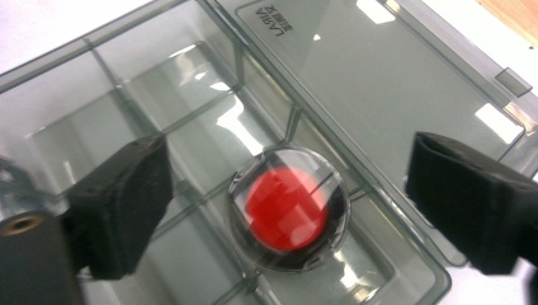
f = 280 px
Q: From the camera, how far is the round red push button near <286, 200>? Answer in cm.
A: The camera is 14.7 centimetres from the round red push button near <286, 200>.
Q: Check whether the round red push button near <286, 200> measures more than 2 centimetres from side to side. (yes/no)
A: yes
